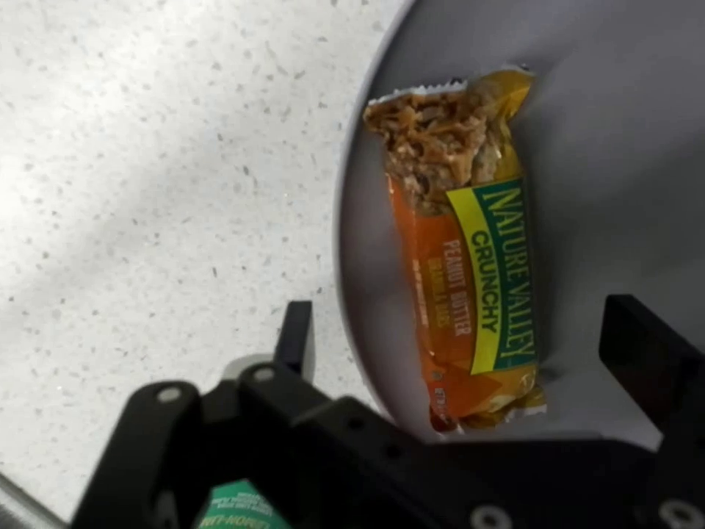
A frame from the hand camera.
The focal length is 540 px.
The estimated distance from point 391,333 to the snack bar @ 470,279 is 40 mm.
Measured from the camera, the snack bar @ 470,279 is 173 mm away.
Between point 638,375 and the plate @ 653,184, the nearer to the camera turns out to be point 638,375.
